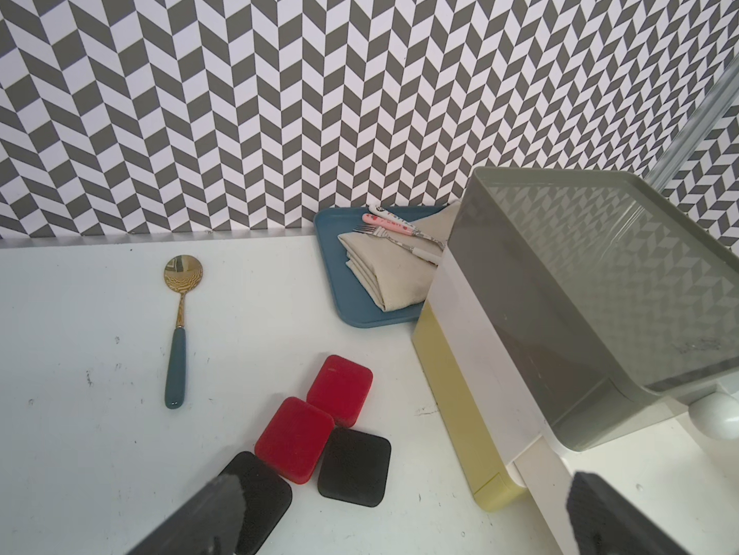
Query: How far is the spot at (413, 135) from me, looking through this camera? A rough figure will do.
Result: 20 in
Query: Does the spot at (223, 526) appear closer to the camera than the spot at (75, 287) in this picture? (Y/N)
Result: Y
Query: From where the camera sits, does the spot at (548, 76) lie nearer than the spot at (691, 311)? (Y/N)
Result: N
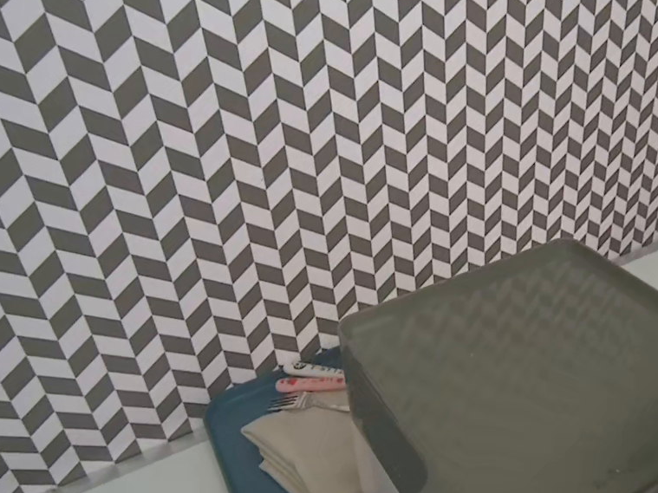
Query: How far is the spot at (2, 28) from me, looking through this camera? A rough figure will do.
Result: 18 in
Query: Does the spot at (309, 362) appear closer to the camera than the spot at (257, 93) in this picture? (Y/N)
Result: N
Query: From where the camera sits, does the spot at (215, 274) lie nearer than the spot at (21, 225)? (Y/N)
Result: N
